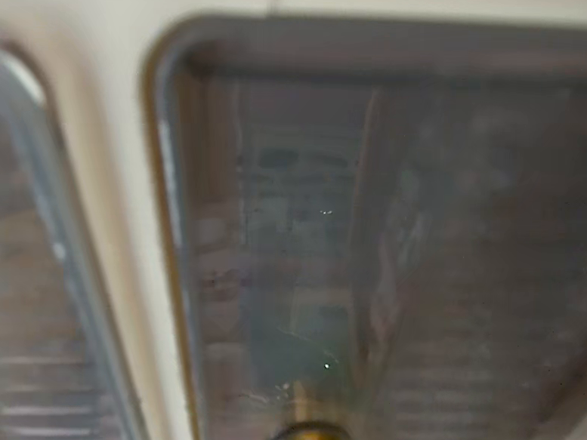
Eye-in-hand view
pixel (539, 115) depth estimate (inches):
2
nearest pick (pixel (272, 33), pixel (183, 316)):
pixel (272, 33)
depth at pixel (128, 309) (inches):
3
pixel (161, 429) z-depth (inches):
3
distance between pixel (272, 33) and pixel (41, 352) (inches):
2
